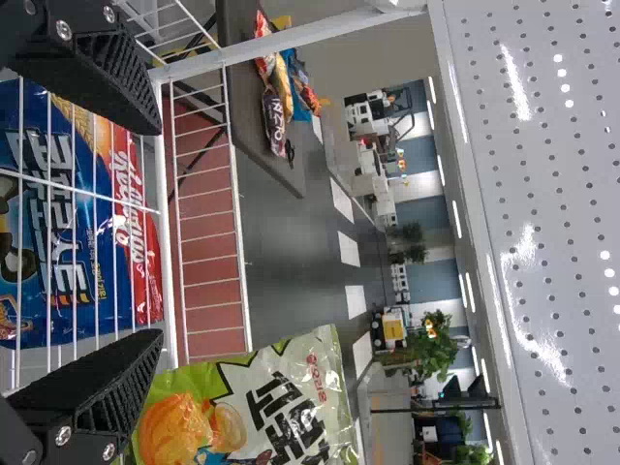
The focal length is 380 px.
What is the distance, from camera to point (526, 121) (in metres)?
0.360

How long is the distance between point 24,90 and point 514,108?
47.4 centimetres

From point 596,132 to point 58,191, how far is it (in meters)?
0.513

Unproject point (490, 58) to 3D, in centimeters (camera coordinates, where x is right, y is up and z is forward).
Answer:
(17.5, 17.1, 37.6)

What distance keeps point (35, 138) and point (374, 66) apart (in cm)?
213.3

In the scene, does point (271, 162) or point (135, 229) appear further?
point (271, 162)

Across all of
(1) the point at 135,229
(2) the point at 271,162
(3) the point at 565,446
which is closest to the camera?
(3) the point at 565,446

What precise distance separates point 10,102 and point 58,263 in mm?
161

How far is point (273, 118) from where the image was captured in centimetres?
137.9

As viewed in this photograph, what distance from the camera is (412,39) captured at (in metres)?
2.025

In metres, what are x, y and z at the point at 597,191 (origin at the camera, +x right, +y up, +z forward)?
(0.251, 0.035, 0.335)

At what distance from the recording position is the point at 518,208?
35.2 centimetres

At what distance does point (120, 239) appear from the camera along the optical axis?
41.7cm

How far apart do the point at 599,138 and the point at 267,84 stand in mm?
1268

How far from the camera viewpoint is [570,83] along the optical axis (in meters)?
0.353

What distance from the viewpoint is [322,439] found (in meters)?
0.342

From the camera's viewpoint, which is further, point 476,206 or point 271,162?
point 271,162

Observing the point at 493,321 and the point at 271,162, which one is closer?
the point at 493,321

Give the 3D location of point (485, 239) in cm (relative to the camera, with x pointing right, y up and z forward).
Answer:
(16.1, -0.9, 35.7)

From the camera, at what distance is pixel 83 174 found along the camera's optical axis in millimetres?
389

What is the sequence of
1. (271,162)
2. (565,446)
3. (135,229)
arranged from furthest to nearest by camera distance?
(271,162) → (135,229) → (565,446)

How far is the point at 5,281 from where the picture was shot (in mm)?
362

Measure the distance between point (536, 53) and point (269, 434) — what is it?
0.436 metres
